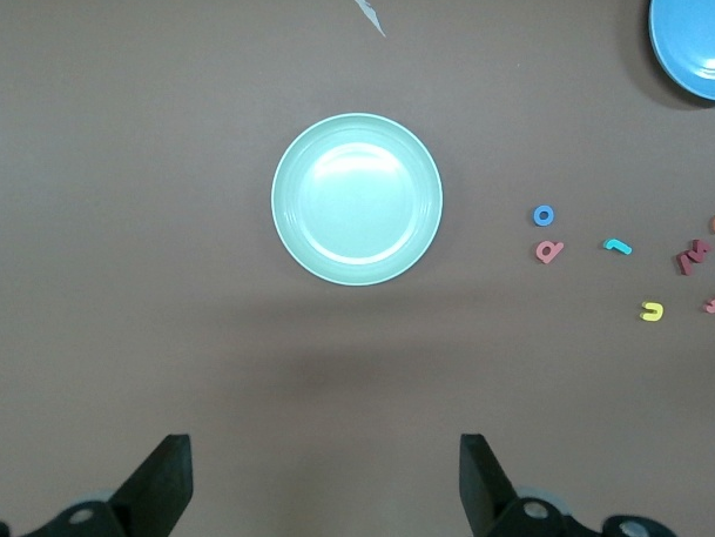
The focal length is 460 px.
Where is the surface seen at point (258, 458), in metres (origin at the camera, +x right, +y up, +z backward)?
(-0.131, -0.252, -0.598)

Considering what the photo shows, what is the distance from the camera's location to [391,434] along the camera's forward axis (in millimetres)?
596

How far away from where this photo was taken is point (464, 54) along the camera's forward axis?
0.531 meters

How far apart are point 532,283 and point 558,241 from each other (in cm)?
6.1

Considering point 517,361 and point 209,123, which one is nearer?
point 209,123

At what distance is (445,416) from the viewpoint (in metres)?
0.594

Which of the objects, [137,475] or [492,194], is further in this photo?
[492,194]

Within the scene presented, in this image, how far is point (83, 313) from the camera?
0.566 m

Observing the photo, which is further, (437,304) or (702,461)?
(702,461)

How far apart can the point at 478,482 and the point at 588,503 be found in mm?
625

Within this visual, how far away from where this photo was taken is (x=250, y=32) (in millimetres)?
524

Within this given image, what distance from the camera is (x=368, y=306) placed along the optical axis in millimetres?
571

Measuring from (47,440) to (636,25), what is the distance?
0.896 metres

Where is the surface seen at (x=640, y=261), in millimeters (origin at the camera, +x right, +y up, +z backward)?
(356, 9, -570)

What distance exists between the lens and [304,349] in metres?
0.578

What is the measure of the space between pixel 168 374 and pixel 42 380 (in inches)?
6.40

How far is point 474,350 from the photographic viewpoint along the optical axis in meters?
0.582
